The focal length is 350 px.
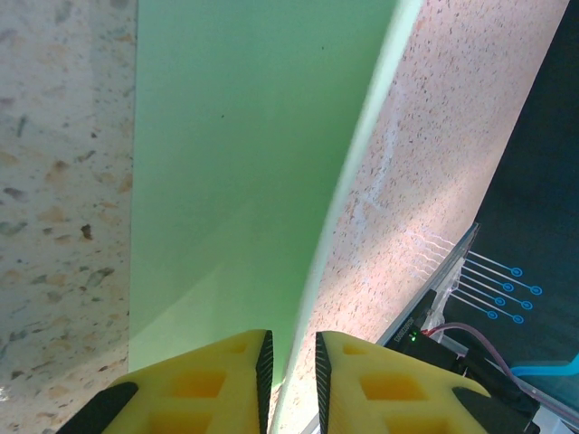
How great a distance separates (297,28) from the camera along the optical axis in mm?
92

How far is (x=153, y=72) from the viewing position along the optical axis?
0.067 metres

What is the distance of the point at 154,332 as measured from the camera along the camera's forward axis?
98mm

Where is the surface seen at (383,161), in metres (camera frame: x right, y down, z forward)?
(0.046, -0.027, 0.174)

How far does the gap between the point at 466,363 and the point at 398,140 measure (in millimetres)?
319

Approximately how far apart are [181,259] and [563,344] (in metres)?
0.753

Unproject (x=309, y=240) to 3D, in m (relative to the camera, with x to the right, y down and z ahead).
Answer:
(0.009, 0.010, 0.149)

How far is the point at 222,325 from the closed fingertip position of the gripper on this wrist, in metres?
0.040

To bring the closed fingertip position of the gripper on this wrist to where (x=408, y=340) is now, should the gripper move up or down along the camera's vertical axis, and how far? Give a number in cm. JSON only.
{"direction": "down", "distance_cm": 11.1}

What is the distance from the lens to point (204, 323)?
0.115m

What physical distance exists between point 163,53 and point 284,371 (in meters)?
0.169

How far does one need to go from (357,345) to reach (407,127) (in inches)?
5.32

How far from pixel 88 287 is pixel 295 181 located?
0.230 ft

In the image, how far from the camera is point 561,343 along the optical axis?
60.9cm

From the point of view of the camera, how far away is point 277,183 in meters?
0.114

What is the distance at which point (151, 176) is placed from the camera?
7.7 cm

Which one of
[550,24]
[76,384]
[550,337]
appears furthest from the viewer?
[550,337]

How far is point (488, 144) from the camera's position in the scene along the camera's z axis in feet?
1.260

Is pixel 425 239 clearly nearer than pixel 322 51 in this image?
No

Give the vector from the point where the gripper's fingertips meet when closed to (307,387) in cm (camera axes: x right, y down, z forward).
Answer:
(1.1, 8.0, 14.1)

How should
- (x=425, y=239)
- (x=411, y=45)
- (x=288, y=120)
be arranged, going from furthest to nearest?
(x=425, y=239) → (x=411, y=45) → (x=288, y=120)

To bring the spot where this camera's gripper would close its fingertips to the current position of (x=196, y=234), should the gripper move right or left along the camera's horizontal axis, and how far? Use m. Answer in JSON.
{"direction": "left", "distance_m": 0.026}

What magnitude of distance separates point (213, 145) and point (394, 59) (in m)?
0.093

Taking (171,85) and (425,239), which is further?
(425,239)

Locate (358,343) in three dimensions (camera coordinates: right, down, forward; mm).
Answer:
(16, 29, 80)

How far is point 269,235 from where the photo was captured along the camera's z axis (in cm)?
12.3
